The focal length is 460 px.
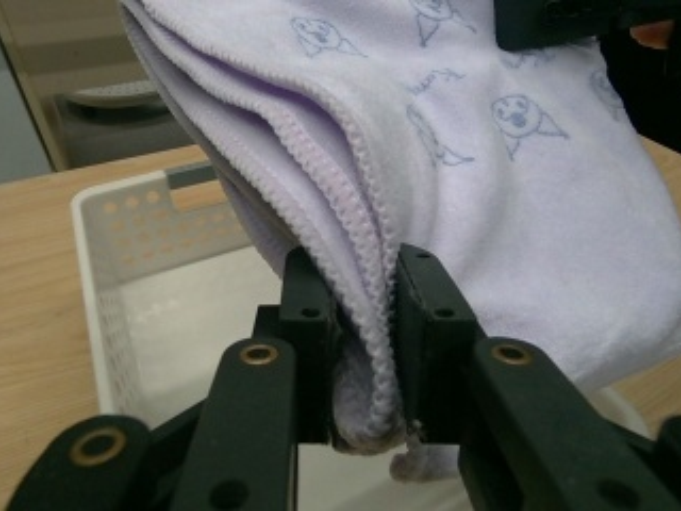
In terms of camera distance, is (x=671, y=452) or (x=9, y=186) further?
(x=9, y=186)

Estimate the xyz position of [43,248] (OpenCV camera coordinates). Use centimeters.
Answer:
(-25.4, -0.6, 37.6)

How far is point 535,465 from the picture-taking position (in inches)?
2.10

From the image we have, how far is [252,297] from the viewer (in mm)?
349

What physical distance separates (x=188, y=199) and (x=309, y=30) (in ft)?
0.997

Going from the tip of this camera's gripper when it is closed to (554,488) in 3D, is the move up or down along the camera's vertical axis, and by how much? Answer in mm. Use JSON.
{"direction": "down", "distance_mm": 18}

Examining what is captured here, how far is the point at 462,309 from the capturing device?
79mm

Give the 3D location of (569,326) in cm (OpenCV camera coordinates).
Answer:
(6.2, 1.9, 12.9)

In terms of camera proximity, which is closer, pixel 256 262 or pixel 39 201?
pixel 256 262

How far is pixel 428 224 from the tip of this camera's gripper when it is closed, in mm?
25

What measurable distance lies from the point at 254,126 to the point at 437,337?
2.38 inches

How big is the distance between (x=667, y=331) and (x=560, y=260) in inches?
1.46

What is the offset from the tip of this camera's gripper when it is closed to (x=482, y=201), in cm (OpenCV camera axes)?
(3.7, -2.2, 2.2)

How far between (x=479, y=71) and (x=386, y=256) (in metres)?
0.113

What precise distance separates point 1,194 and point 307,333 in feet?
1.592

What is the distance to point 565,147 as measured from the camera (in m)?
0.177

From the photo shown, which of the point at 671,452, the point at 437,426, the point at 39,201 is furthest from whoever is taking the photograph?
the point at 39,201

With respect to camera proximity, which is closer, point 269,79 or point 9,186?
point 269,79

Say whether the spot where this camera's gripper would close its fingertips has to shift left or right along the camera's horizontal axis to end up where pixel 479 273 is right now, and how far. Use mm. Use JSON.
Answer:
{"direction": "right", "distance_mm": 35}

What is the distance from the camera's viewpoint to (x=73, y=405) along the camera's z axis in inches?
10.81

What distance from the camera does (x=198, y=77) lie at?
4.17 inches

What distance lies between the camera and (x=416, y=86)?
162 mm

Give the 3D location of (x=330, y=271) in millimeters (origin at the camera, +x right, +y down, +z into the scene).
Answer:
(-2, 3, 91)

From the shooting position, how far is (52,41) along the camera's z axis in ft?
3.721

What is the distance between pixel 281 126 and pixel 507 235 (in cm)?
8.1

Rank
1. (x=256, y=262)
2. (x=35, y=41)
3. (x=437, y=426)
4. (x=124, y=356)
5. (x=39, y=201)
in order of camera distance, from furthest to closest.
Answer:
(x=35, y=41) → (x=39, y=201) → (x=256, y=262) → (x=124, y=356) → (x=437, y=426)

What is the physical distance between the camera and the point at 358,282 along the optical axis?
0.093 metres
